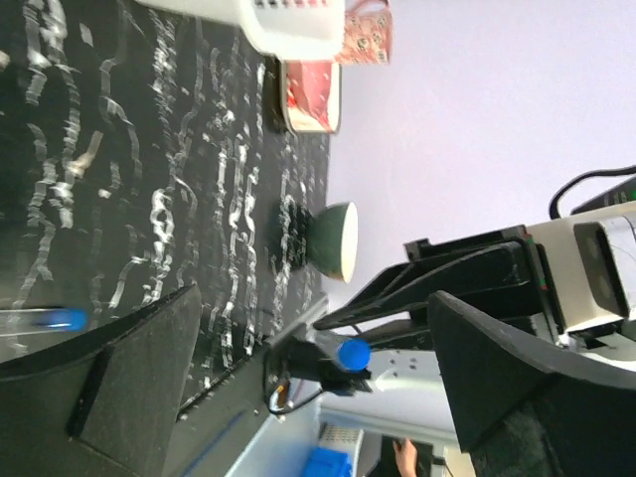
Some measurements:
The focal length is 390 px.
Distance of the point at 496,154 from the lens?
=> approx. 84.1 centimeters
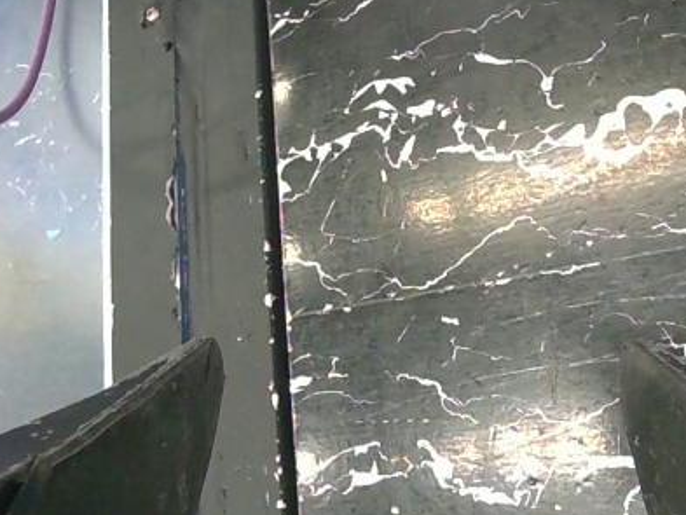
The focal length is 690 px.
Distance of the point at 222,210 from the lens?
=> approx. 38.1 centimeters
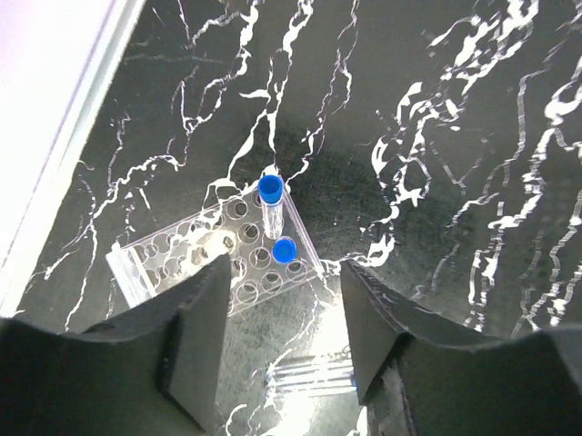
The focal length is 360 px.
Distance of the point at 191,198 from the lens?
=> approx. 27.6 centimeters
